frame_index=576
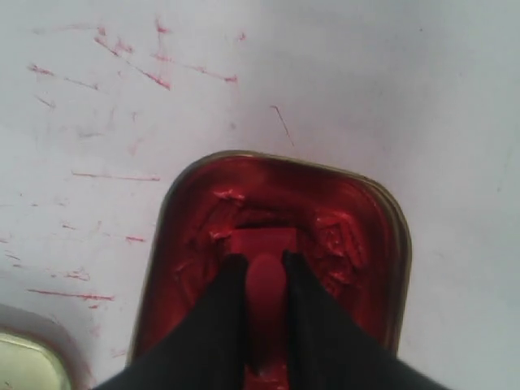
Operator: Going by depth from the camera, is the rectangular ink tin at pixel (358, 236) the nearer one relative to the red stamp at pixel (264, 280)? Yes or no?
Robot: No
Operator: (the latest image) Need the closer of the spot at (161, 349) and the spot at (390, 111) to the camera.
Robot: The spot at (161, 349)
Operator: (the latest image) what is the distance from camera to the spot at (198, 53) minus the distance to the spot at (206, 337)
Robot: Approx. 4.5 inches
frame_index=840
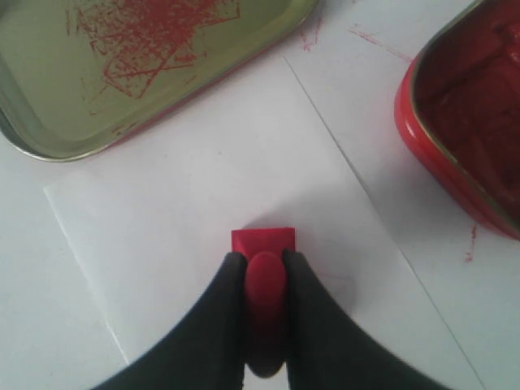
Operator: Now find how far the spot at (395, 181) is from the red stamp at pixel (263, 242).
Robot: Approx. 2.5 inches
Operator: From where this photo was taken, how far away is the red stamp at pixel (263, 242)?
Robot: Approx. 4.5 inches
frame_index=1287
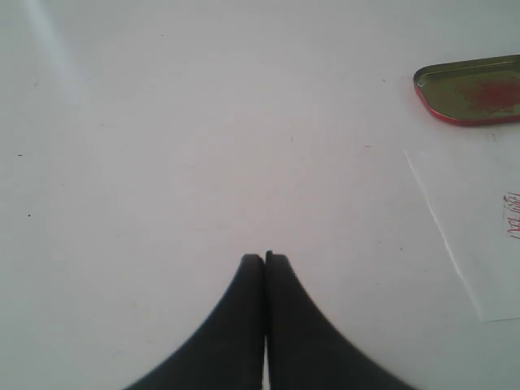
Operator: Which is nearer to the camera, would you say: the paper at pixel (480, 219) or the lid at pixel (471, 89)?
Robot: The paper
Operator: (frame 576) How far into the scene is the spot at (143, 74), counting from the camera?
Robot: Approx. 7.4 inches
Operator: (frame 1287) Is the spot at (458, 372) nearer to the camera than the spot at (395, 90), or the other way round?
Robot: The spot at (458, 372)
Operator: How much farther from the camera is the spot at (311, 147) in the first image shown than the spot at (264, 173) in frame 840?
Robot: 1.5 inches
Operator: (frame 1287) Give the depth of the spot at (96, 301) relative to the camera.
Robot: Approx. 9.5 inches
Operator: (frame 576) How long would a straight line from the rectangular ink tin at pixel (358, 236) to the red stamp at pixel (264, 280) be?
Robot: Approx. 2.4 inches
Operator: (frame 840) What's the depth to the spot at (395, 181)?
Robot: Approx. 5.9 inches
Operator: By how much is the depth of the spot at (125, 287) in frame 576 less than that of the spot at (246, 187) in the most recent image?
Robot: 4.5 inches
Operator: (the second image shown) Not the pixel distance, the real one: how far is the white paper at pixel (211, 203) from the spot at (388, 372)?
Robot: Approx. 3.8 inches
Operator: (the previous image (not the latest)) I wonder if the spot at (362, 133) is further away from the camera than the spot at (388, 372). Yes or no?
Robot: Yes
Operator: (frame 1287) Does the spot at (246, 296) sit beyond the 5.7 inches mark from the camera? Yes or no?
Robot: No
